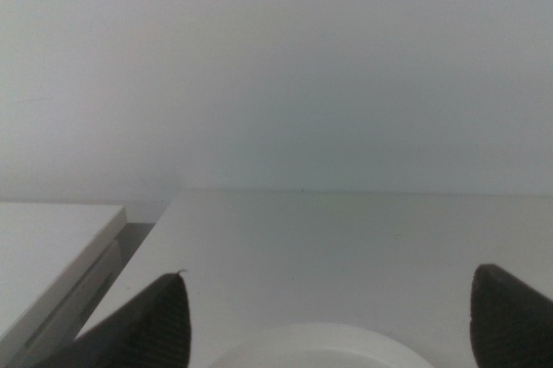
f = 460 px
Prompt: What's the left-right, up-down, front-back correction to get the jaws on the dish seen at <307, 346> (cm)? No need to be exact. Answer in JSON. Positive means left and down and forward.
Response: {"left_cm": 1, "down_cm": 18, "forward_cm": 20}

